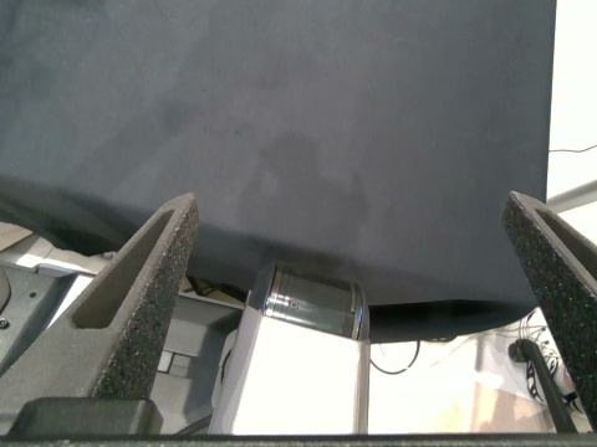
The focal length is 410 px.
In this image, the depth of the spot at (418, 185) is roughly 44 cm.
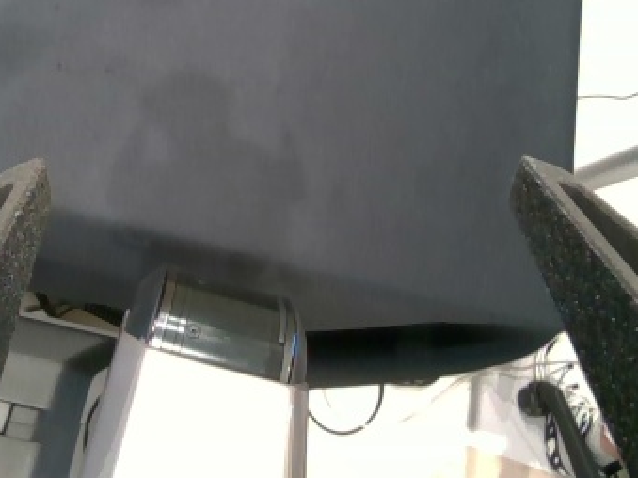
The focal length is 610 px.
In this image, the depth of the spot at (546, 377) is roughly 131 cm.
